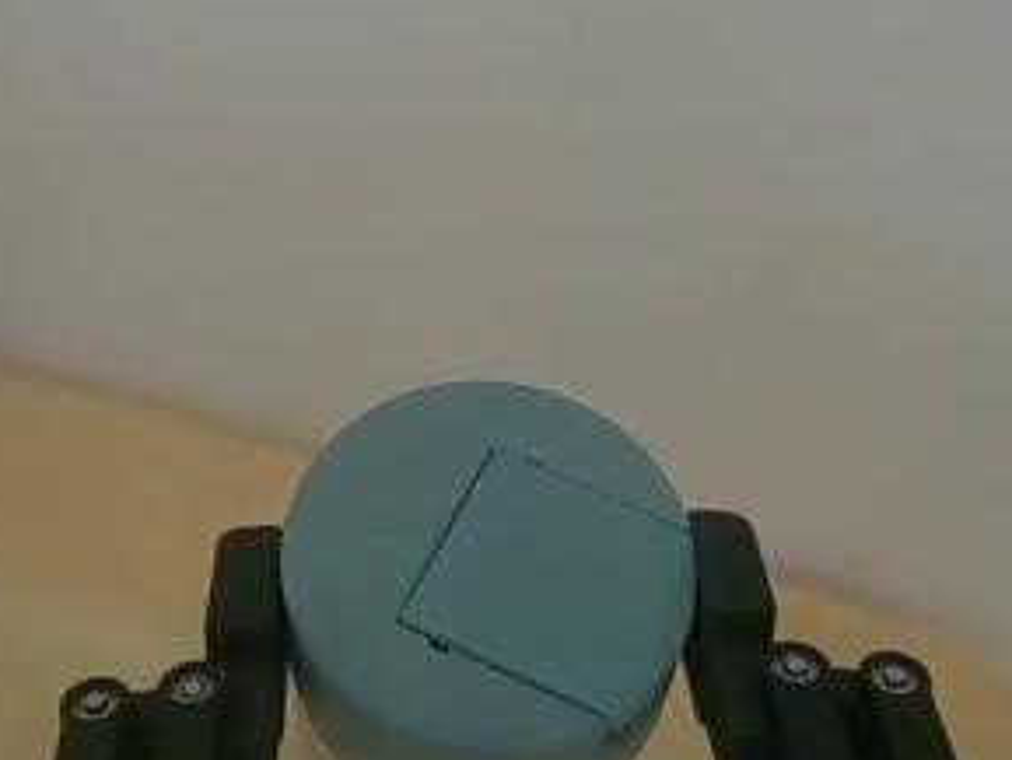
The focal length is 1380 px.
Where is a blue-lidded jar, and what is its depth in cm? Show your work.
Pixel: (477, 600)
Edge pixels: (288, 614), (691, 614)
Size in pixels = 691 - 288 = 403 px
True size ≈ 4.6 cm
Depth = focal length × true size / size in pixels = 1380 × 4.6 / 403 = 15.8 cm
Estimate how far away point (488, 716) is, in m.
0.151
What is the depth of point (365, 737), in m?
0.154
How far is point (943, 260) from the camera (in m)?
0.315
